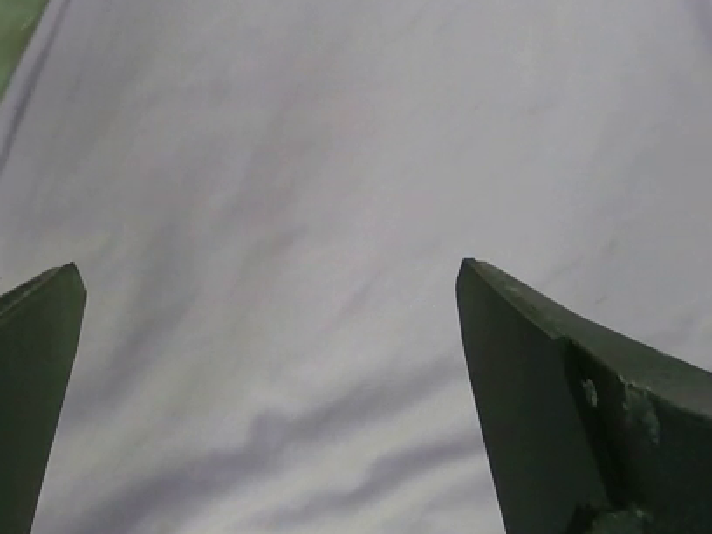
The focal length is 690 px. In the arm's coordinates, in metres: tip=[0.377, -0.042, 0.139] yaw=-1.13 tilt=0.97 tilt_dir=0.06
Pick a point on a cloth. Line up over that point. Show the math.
Cloth: at (376, 28)
Spot straight below the gripper: (111, 242)
Error right in the picture: about 0.122 m
Error up in the picture: about 0.094 m
Picture right, in the arm's axes = (cos(yaw), sin(yaw)) = (cos(-1.13), sin(-1.13)) = (0.427, -0.904)
Picture up, in the arm's axes = (-sin(yaw), cos(yaw)) = (0.904, 0.427)
Move = error right * picture right + error up * picture up = 0.122 * (0.427, -0.904) + 0.094 * (0.904, 0.427) = (0.137, -0.070) m
Goal = tip + move = (0.377, -0.042) + (0.137, -0.070) = (0.514, -0.112) m
Length of the move = sqrt(0.137^2 + (-0.070)^2) = 0.154 m
Lined up already (within 0.02 m)? 0.154 >= 0.02, so no
